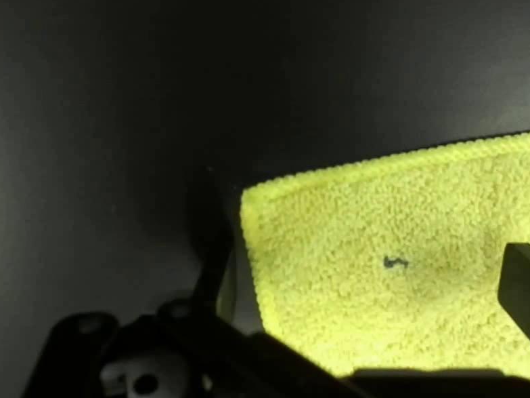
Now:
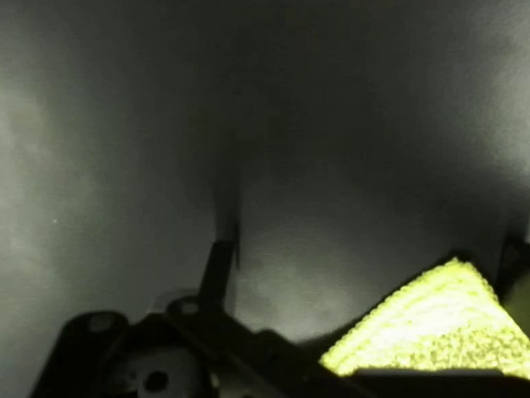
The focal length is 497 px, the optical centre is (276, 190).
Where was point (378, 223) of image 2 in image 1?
out of view
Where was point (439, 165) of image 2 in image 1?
out of view
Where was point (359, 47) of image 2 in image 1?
out of view
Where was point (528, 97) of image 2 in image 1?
out of view
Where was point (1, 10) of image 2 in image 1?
out of view
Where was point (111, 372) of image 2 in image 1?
on the gripper
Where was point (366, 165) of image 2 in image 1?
out of view
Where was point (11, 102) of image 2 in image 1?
out of view
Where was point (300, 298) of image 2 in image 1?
out of view
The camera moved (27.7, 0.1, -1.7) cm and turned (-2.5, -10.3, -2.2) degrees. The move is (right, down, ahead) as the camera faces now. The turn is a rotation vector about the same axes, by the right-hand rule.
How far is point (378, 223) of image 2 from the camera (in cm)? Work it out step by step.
In image 1: out of view, so can't triangulate
Depth: about 16.2 cm
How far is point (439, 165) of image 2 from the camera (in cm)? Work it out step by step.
In image 1: out of view, so can't triangulate
Depth: about 15.4 cm
